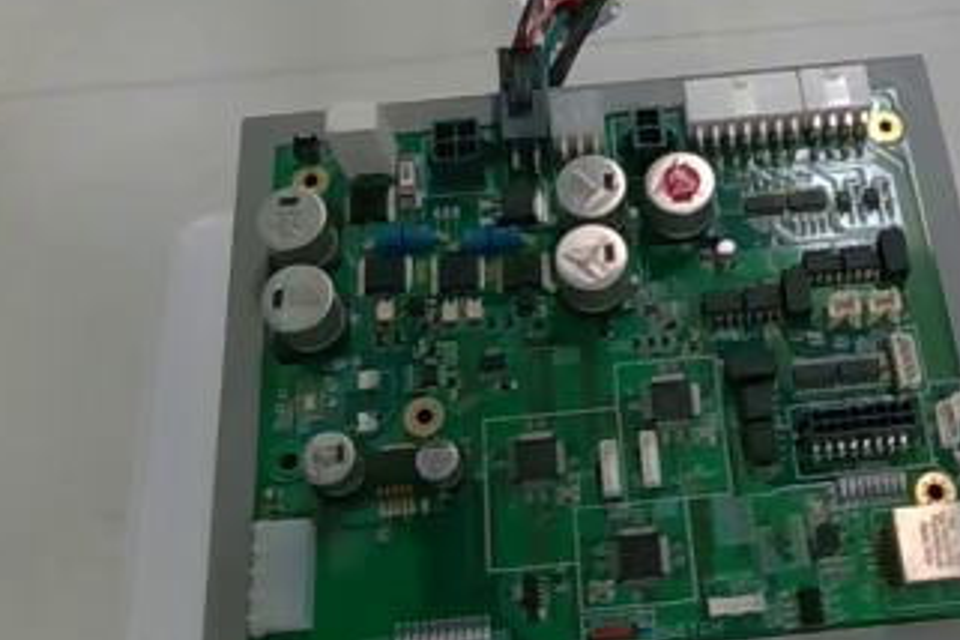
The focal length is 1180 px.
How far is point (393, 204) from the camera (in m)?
0.31
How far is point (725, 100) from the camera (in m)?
0.31
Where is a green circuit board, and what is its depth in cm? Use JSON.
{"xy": [764, 414], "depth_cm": 27.9}
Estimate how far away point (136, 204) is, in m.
0.48
